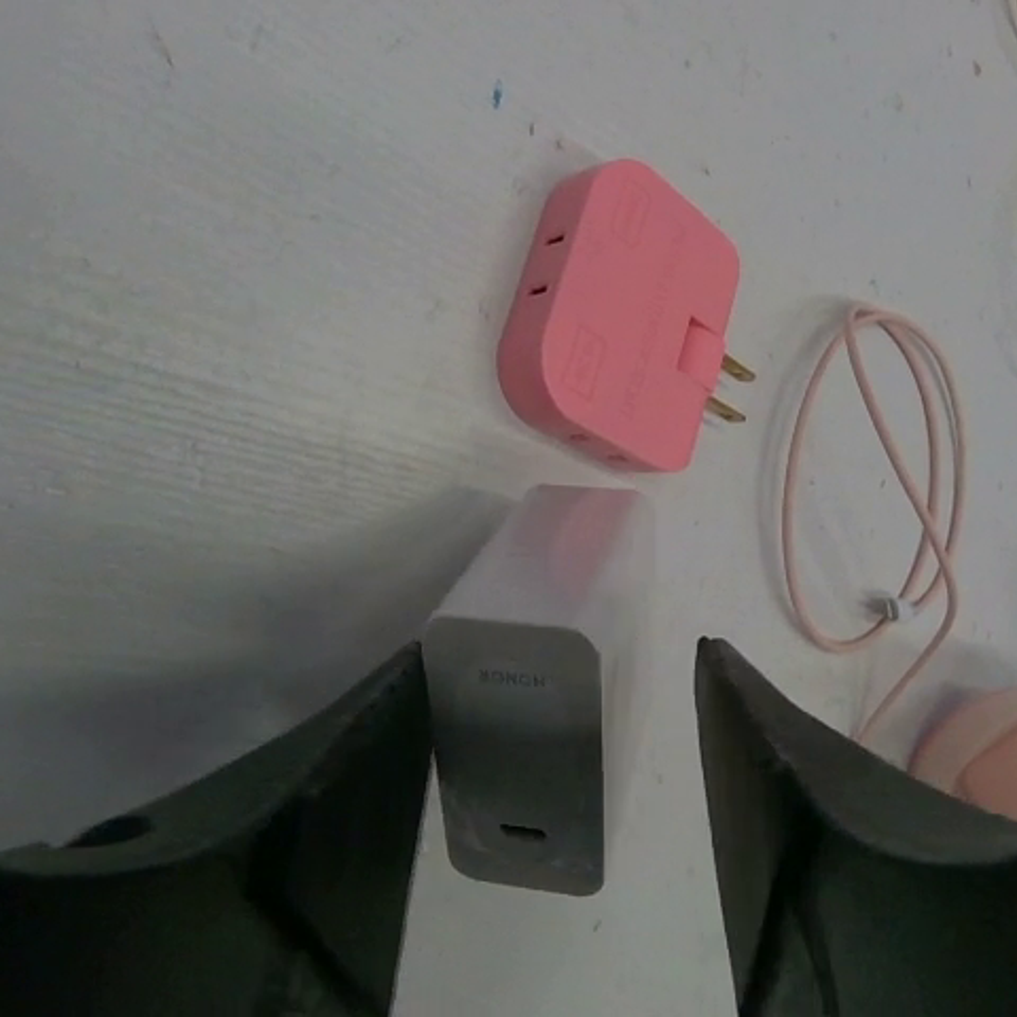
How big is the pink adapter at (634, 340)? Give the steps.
True span ≈ 6.6 cm
Opposite edges: (596, 456), (682, 197)
Apparent span = √((682 − 596)² + (456 − 197)²) = 273 px
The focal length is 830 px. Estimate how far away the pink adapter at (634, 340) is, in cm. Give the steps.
Depth = focal length × true span ÷ apparent span = 830 × 6.6 ÷ 273 = 20.1 cm
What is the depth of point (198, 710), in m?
0.14
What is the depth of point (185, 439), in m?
0.14
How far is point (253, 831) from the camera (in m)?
0.07
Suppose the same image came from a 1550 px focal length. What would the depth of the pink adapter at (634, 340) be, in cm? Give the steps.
Depth = focal length × true span ÷ apparent span = 1550 × 6.6 ÷ 273 = 37.5 cm
